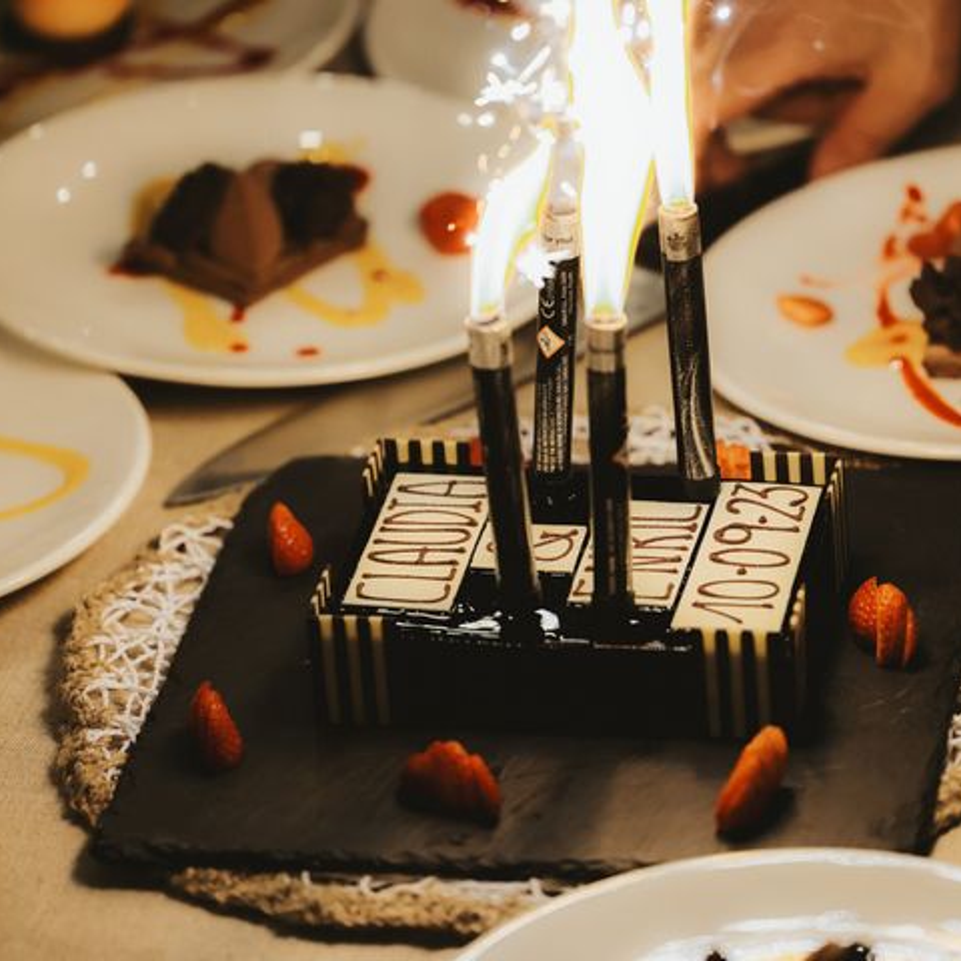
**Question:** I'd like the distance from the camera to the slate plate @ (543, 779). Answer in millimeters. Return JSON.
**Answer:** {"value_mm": 1093}

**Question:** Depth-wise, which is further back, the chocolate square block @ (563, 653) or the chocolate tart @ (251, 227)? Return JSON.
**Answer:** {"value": "chocolate tart"}

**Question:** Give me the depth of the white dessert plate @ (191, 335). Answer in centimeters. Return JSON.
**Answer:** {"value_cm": 142.2}

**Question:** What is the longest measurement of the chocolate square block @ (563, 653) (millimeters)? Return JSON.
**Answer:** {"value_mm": 188}

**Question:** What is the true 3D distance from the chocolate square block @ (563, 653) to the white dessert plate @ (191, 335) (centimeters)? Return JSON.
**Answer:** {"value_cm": 39.5}

